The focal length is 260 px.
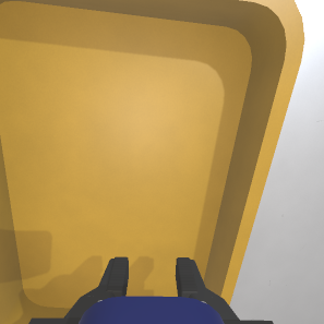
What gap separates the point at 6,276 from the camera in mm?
160

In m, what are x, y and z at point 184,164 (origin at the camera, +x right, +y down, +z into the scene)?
(0.014, 0.005, 0.174)

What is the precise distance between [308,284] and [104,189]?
18.8cm

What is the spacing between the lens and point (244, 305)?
0.206 m

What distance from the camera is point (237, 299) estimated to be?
204 mm

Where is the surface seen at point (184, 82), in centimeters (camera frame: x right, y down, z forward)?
(1.2, -4.2, 16.4)

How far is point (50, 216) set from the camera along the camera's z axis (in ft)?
0.573

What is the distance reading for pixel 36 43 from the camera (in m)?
0.155

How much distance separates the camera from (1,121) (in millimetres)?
161

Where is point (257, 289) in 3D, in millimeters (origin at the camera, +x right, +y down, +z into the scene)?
(82, 112, 203)

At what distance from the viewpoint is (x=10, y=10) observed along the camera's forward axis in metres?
0.151

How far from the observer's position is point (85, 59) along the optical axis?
0.518ft

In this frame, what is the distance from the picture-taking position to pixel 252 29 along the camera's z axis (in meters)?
0.148
